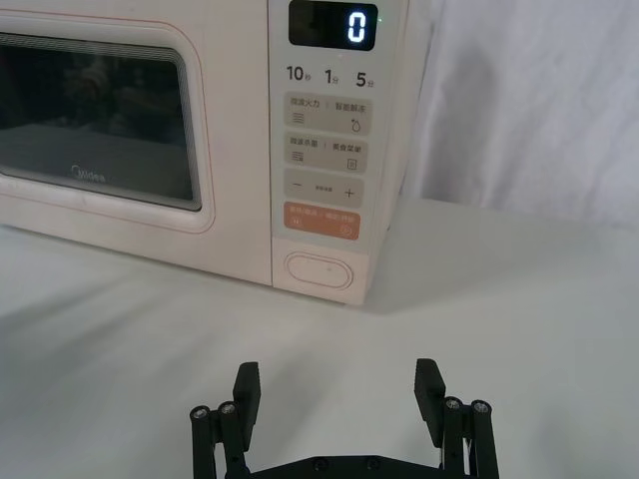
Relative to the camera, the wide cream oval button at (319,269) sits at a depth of 31.9 centimetres.
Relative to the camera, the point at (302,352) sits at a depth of 30.0 centimetres.
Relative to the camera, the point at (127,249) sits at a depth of 37.7 centimetres.
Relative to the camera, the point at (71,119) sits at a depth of 32.1 centimetres.
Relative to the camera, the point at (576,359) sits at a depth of 30.9 centimetres.
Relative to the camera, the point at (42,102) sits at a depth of 31.8 centimetres.
